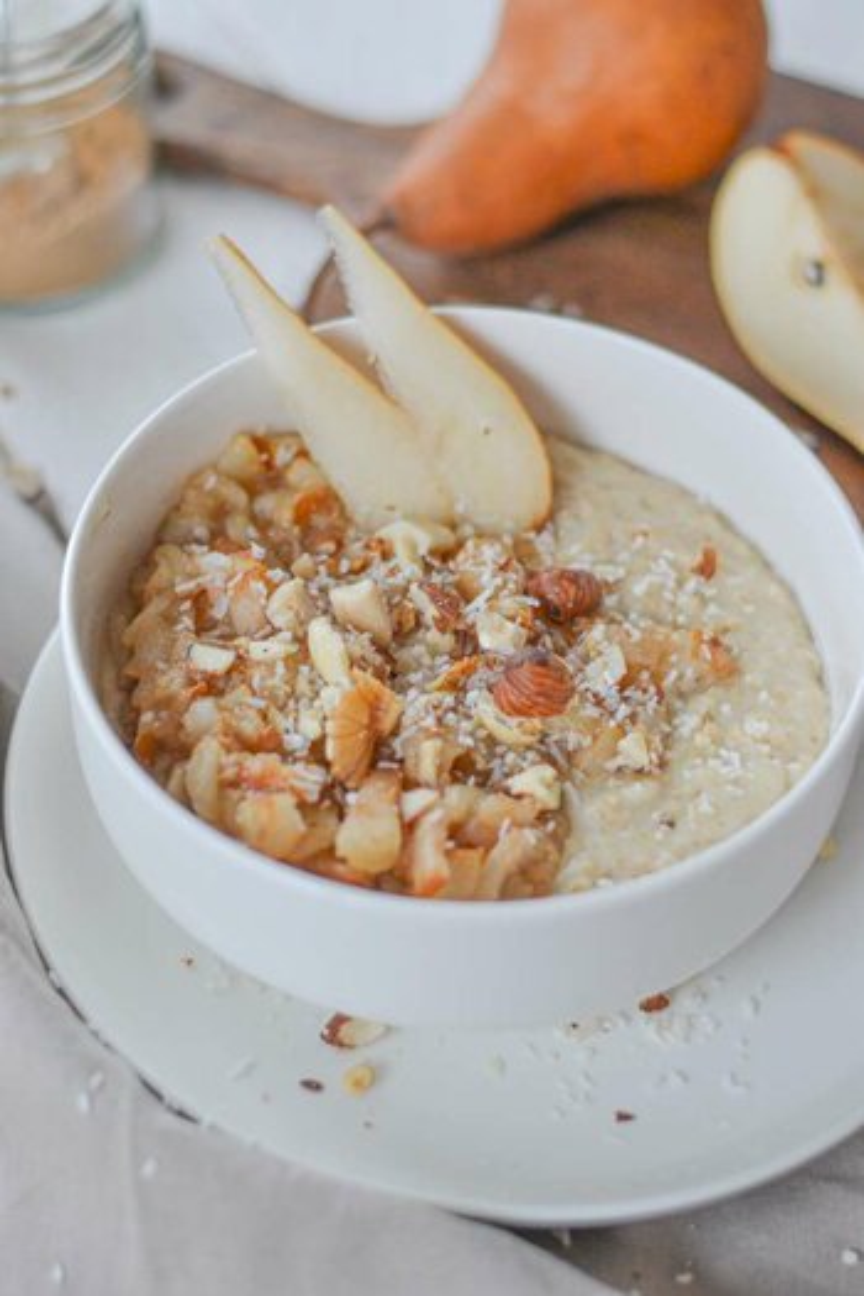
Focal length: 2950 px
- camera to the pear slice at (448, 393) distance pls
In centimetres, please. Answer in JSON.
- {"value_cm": 57.1}
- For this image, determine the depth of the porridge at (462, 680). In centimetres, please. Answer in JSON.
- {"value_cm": 52.7}
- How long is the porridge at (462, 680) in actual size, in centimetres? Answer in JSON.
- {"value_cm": 12.7}
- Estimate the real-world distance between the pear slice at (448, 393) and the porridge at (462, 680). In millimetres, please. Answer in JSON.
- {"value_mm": 71}
